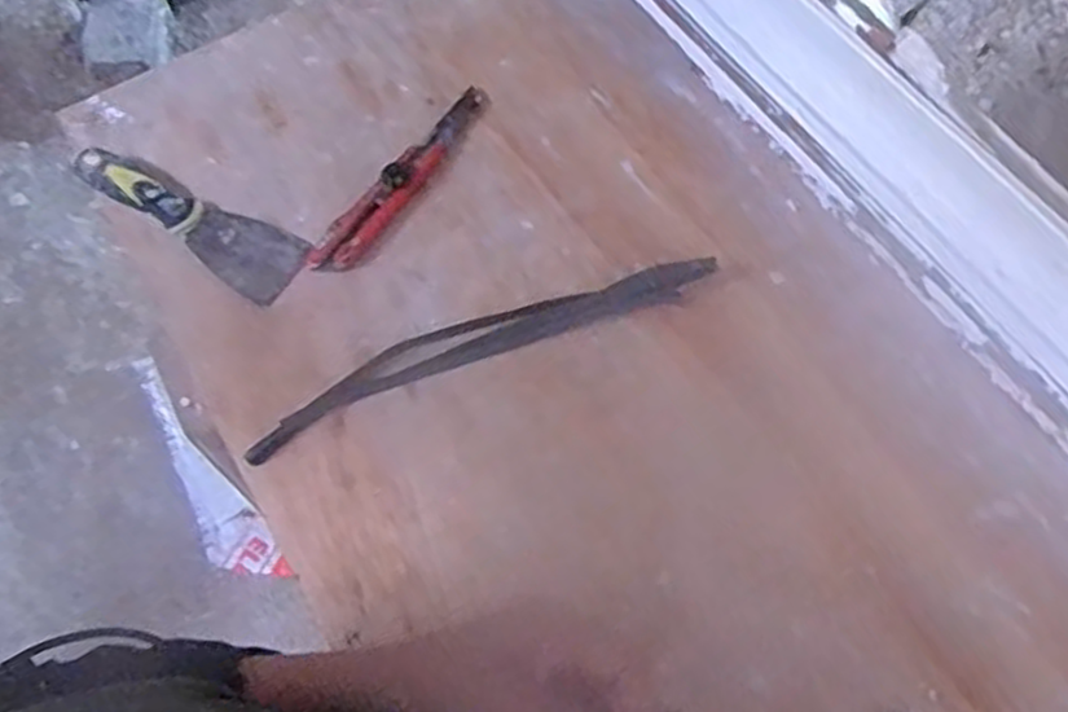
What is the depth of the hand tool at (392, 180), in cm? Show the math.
Edges: (483, 90), (321, 271)
Real size across the view: about 18.1 cm
Size in the image = sqrt((483 - 321)^2 + (271 - 90)^2) = 243 px
Focal length: about 940 px
Distance = focal length * real size / size in the image = 940 * 18.1 / 243 = 70.0 cm
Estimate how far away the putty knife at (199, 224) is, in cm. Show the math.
Edges: (73, 168), (294, 278)
Real size across the view: about 18.0 cm
Size in the image = sqrt((294 - 73)^2 + (278 - 168)^2) = 247 px
Distance = focal length * real size / size in the image = 940 * 18.0 / 247 = 68.5 cm
